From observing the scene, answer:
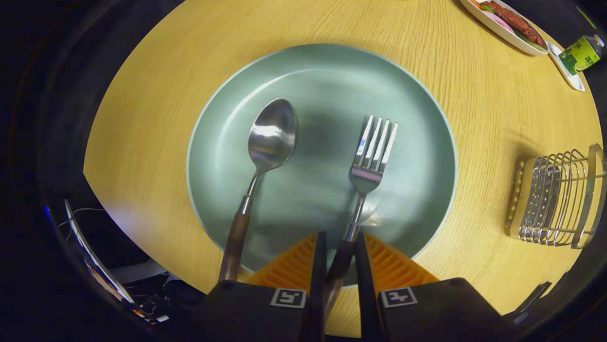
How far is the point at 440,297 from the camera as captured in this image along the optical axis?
0.052 metres

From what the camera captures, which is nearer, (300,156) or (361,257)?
(361,257)

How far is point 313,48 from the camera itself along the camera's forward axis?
147 mm

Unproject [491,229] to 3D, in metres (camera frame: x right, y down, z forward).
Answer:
(0.169, 0.069, 0.126)

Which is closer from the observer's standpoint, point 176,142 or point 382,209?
point 382,209

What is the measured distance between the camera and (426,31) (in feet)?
0.532

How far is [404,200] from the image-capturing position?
143 mm

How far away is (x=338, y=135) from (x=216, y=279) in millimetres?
197

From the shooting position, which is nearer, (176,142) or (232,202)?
(232,202)

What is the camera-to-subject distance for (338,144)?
15.8cm

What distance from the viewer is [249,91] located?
164 mm

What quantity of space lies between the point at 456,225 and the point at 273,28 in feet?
1.026

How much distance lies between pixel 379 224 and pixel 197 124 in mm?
171

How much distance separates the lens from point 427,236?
4.91 inches

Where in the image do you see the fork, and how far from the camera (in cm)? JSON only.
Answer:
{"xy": [369, 164], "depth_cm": 15.1}

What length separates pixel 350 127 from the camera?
158 mm

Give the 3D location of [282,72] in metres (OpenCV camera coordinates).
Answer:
(-0.022, -0.097, 0.161)

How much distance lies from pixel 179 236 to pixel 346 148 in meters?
0.195
